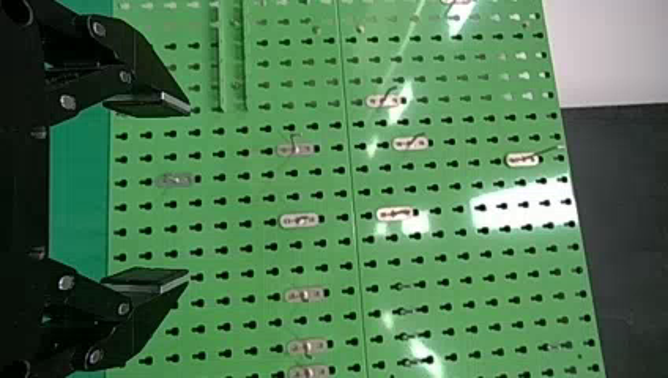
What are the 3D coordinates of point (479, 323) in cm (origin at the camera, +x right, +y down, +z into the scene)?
(31.5, 28.4, 72.6)

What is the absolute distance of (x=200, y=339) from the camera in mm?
684

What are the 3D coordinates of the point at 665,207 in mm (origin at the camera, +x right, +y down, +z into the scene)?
(881, 42, 894)

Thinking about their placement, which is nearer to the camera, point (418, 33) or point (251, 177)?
point (251, 177)

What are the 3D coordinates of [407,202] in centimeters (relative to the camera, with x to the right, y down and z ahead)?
(16.4, 2.4, 75.1)

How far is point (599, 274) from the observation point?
87.0 cm

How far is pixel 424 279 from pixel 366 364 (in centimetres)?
21.4

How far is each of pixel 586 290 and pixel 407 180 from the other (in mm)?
470

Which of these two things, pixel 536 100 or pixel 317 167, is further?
pixel 536 100

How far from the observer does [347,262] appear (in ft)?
2.376

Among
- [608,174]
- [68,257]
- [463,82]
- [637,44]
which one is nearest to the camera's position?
[68,257]

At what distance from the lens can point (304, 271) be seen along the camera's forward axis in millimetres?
715

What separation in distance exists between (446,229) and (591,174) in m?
0.482

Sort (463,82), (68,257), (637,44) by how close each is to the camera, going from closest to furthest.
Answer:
1. (68,257)
2. (463,82)
3. (637,44)

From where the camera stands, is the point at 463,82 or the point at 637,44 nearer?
the point at 463,82

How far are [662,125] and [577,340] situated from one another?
2.102ft

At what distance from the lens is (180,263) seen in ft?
2.303

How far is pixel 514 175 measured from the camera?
30.58 inches

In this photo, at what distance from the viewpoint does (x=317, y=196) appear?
0.762 meters

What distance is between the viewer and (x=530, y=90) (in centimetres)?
80.8

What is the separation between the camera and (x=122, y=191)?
713 mm

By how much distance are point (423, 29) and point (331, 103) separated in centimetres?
29.2

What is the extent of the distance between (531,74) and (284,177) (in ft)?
2.101
